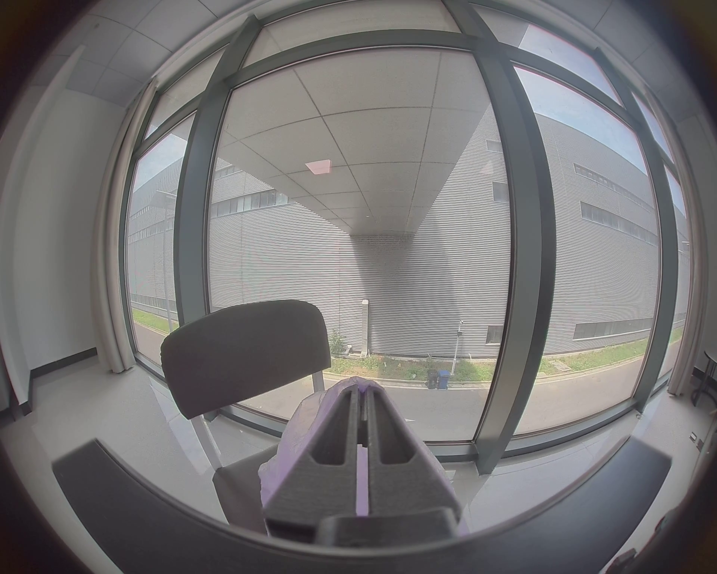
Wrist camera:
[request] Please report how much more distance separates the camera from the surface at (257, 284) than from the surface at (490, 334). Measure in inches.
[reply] Estimated 6.7 in.
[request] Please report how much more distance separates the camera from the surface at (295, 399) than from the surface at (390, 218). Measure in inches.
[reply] Estimated 6.7 in.
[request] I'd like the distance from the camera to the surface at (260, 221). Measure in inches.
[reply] I'd estimate 30.9 in.
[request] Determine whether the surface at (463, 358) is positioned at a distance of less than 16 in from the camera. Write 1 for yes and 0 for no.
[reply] 0
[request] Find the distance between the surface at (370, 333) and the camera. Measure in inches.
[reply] Around 29.6 in.
